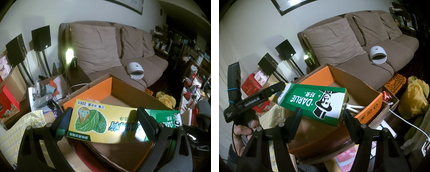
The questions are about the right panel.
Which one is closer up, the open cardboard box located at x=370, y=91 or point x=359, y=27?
The open cardboard box located at x=370, y=91
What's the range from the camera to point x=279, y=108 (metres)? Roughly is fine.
0.41 metres
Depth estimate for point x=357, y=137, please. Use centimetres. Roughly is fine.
6 centimetres
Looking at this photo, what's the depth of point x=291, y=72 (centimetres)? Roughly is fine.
115 centimetres
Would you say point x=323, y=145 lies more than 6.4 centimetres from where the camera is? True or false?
True
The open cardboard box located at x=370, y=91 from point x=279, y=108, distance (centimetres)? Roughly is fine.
45 centimetres
